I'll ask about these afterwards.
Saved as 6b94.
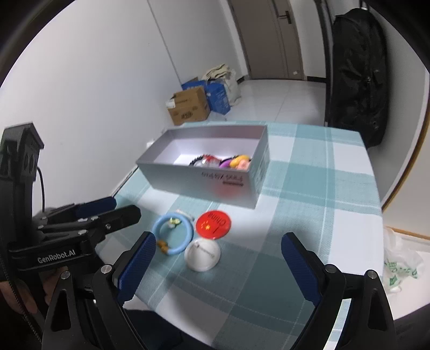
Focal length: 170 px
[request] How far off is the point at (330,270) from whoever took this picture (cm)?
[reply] The depth is 6.3cm.
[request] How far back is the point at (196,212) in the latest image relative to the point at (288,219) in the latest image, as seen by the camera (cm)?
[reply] That's about 4.4cm.
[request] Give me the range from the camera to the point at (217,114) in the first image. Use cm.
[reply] I'd estimate 120.5cm.
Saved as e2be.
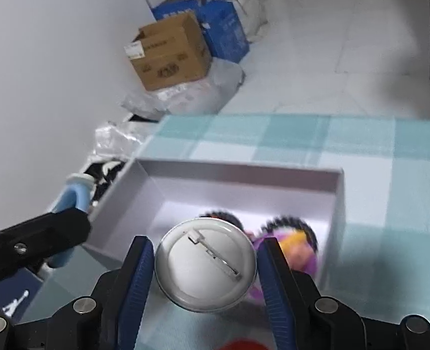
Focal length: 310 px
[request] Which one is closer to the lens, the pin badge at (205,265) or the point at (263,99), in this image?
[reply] That's the pin badge at (205,265).
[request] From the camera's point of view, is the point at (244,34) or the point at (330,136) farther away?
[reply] The point at (244,34) is the farther one.
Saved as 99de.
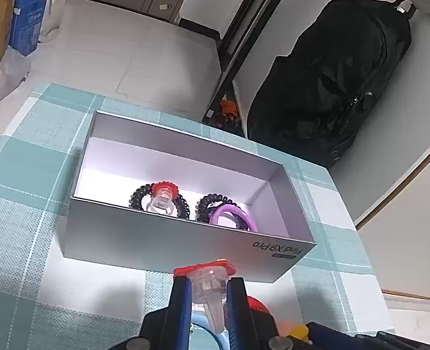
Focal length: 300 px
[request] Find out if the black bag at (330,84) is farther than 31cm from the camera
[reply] yes
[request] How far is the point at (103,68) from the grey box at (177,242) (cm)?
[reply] Somewhere around 130.9cm.
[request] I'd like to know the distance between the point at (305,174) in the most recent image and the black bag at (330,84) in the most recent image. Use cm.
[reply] I get 21.2cm.
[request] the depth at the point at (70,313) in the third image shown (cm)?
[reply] 16.1cm, roughly.
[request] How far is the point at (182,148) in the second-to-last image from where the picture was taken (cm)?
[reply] Around 36.6cm.
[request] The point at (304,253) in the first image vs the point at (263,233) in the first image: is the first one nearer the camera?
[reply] yes
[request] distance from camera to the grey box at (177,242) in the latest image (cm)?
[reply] The grey box at (177,242) in the latest image sits about 19.2cm away.
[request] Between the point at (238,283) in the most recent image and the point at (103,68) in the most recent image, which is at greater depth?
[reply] The point at (103,68) in the most recent image is further.
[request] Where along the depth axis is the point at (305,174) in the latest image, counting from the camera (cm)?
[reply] Approximately 43.1cm.
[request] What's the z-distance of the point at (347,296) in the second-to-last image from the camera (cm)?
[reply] The depth is 18.7cm.
